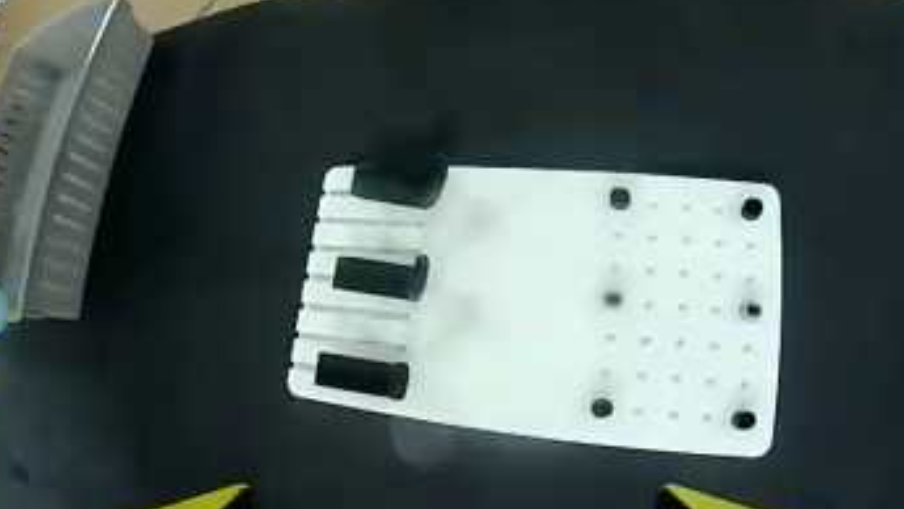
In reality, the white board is 15.7 cm wide.
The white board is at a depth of 31.3 cm.
